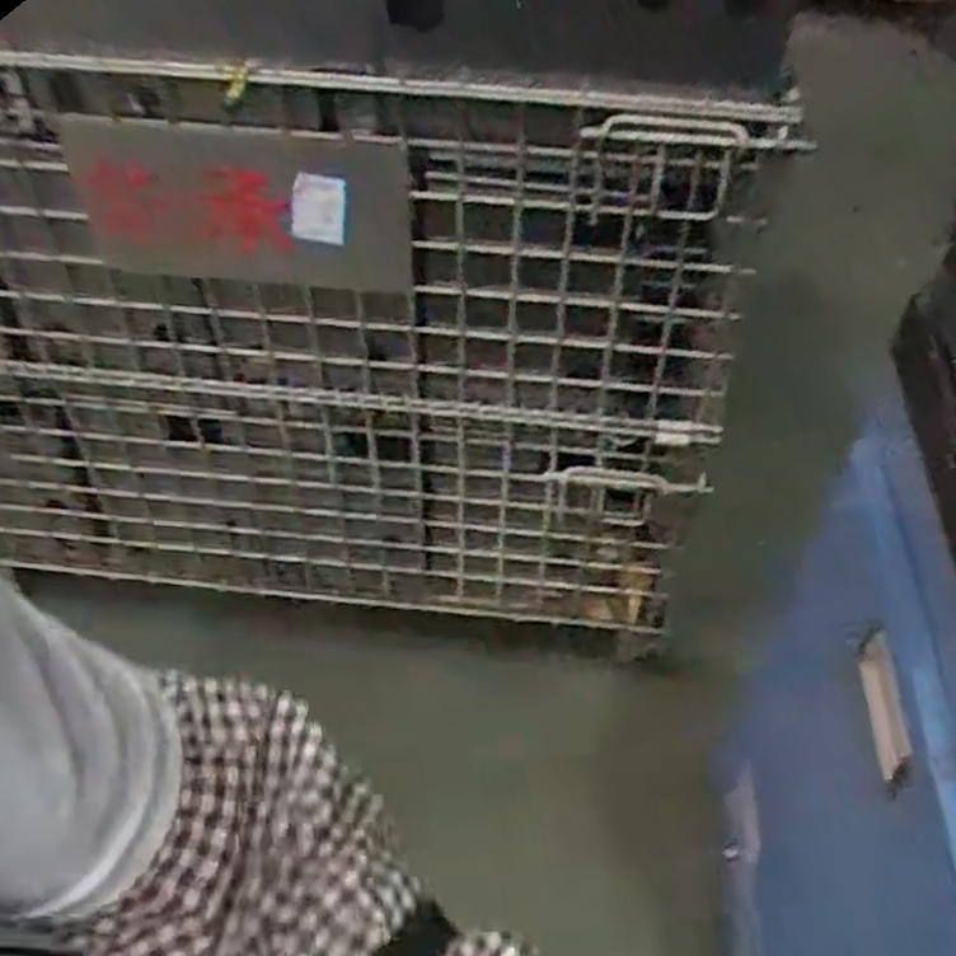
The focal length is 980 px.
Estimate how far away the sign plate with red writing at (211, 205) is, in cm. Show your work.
Endpoints: (77, 191), (411, 218)
Actual size ≈ 29.7 cm
Size in the image = √((411 - 77)² + (218 - 191)²) = 335 px
Distance = focal length × actual size / size in the image = 980 × 29.7 / 335 = 86.9 cm
